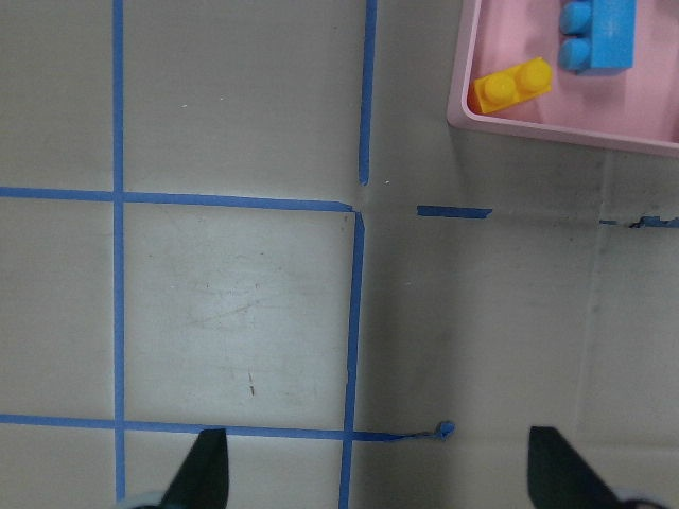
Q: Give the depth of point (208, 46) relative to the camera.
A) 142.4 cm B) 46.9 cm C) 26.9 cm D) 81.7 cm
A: B) 46.9 cm
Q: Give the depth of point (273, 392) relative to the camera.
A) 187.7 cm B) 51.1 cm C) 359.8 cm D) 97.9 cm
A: B) 51.1 cm
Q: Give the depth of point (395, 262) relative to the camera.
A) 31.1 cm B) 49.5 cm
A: B) 49.5 cm
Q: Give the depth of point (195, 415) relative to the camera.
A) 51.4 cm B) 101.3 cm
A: A) 51.4 cm
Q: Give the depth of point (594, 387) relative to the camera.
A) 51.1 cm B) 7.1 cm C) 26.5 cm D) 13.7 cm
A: A) 51.1 cm
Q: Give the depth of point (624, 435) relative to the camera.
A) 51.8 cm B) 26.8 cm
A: A) 51.8 cm
